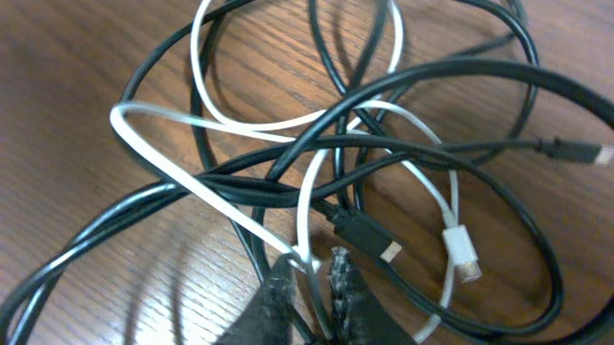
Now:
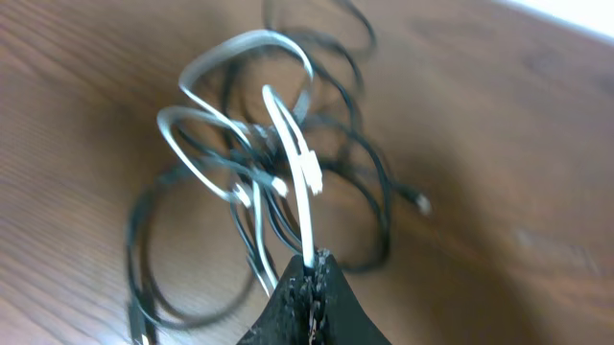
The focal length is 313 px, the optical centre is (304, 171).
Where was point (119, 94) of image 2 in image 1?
[19, 28]
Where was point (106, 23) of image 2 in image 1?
out of view
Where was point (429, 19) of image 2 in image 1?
out of view
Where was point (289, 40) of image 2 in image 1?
out of view
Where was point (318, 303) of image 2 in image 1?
on the gripper
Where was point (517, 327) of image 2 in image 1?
out of view
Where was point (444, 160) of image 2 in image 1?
[574, 180]
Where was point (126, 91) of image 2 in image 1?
[31, 24]
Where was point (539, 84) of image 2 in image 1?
out of view
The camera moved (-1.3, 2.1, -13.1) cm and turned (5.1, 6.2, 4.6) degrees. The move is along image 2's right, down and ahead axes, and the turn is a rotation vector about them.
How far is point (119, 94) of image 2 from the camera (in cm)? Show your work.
Same point in image 1: (19, 28)
Lens distortion: small
With the camera's turn undone = (19, 28) rotated by (-5.1, -6.2, -4.6) degrees = (-49, 72)
Disparity in x = -49 - 119 = -168 px
Pixels from centre = -49 - 304 = -353 px
Depth = (focal length * move right - pixels from centre * move ahead) / disparity = (313 * (-1.3) - (-353) * (-13.1)) / (-168) = (-406.9 - 4624.3) / (-168) = -5031.2 / (-168) = 29.9 cm
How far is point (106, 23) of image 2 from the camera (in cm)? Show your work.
Same point in image 1: out of view, so can't triangulate
Depth by eye ~ 33.0 cm
